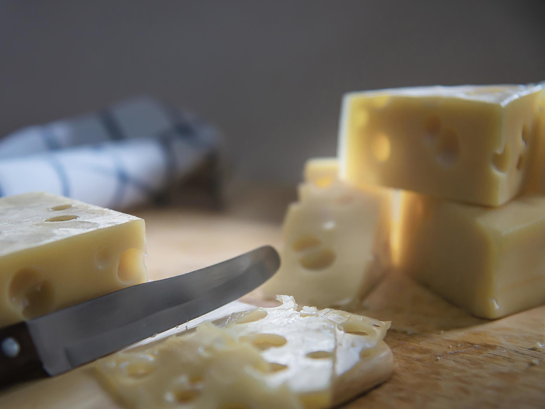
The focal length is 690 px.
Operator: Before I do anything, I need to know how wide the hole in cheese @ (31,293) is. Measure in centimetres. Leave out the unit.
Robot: 1.3
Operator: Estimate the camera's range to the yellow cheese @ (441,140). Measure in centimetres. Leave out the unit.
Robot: 26.4
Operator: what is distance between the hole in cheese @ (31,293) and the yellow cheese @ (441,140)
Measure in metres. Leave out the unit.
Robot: 0.161
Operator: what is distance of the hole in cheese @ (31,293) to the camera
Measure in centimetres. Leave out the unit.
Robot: 21.7
